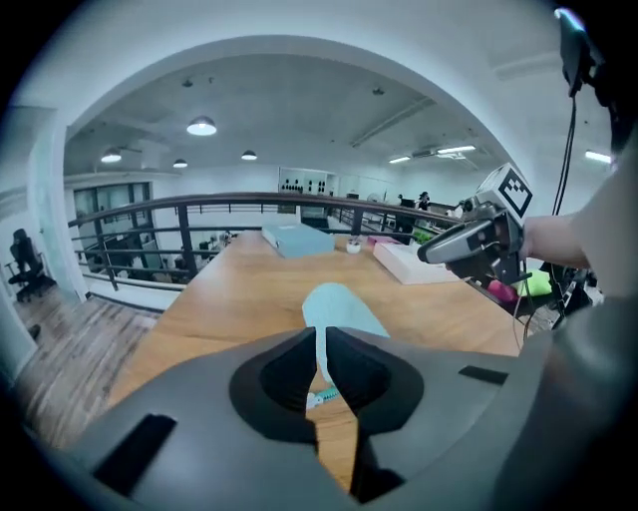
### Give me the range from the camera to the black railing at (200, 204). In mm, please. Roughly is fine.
828 mm

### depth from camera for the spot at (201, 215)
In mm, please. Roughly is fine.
5658 mm

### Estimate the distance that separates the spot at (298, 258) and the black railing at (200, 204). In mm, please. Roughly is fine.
845 mm

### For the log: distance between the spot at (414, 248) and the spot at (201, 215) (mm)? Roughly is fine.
7869 mm

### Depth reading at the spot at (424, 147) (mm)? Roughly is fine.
4012 mm

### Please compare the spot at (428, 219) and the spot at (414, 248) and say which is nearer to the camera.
The spot at (414, 248)

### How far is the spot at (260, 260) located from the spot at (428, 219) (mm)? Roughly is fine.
1368 mm

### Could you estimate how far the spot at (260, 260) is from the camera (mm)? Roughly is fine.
517 mm

